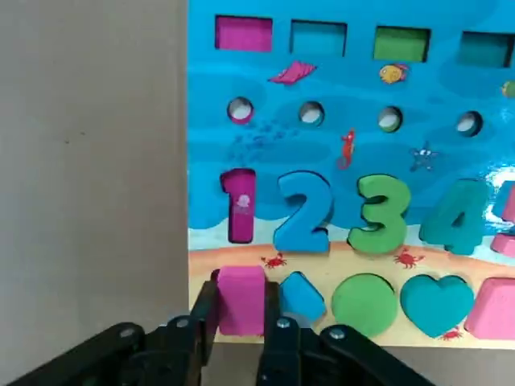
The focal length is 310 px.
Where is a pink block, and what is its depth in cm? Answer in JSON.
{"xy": [240, 283], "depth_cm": 14.9}
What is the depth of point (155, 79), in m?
0.147
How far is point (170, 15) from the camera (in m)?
0.140
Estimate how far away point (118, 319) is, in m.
0.176
